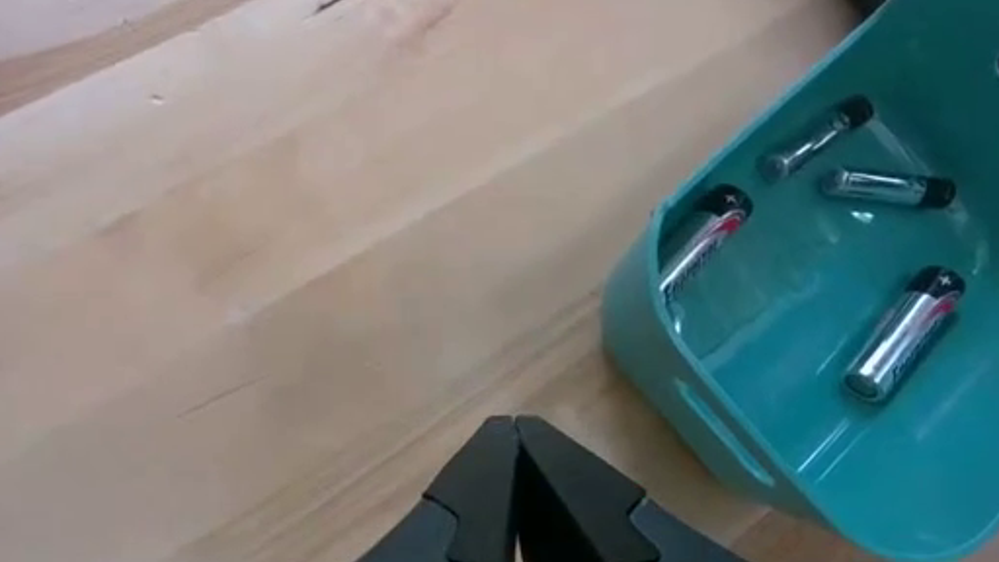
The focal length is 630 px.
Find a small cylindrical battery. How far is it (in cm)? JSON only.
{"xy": [912, 324], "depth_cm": 20.3}
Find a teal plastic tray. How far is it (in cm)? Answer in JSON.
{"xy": [912, 471], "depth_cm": 17.9}
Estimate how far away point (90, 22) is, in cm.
19.3
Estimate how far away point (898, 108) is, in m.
0.218
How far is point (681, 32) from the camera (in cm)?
22.3
